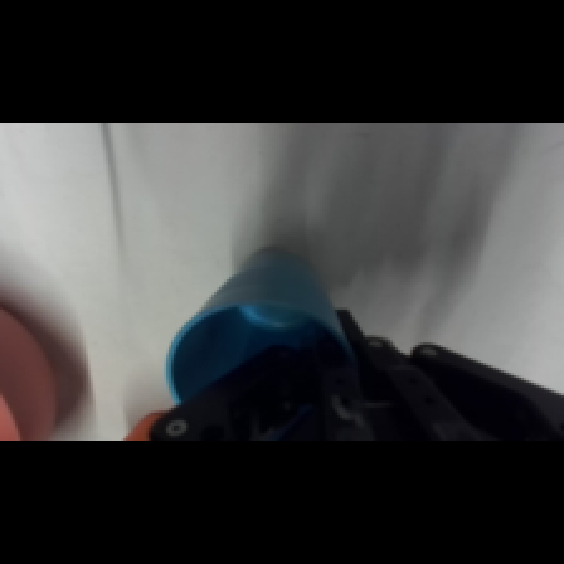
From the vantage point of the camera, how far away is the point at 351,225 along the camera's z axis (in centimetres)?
18.6

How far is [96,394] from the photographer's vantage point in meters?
0.238

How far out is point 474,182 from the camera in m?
0.174

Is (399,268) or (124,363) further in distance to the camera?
(124,363)

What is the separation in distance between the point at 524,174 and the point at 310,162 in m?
0.120

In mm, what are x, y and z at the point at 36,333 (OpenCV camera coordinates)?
(-184, 36, 227)

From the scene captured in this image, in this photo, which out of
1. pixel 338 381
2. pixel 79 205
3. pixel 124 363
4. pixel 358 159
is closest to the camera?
pixel 338 381

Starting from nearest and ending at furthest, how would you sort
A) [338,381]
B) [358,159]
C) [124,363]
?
[338,381], [358,159], [124,363]

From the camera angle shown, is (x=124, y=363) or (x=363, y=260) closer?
(x=363, y=260)

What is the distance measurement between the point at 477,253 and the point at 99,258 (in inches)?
9.58

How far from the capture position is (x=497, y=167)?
17.1 centimetres

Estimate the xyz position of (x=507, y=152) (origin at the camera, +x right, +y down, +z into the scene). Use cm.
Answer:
(12.4, -7.4, 16.9)

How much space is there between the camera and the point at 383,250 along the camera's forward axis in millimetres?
189

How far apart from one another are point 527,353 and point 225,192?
22.1cm

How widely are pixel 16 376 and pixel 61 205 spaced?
10.9 centimetres

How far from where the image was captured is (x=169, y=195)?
191mm

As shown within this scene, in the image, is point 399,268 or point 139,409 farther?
point 139,409

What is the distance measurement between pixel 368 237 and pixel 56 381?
25.8cm

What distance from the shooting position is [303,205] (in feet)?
0.609

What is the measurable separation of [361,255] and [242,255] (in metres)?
0.075

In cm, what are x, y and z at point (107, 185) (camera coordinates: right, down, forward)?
(-11.1, -6.4, 19.2)

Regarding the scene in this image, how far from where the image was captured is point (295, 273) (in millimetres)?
146

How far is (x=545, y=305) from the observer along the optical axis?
19.0cm
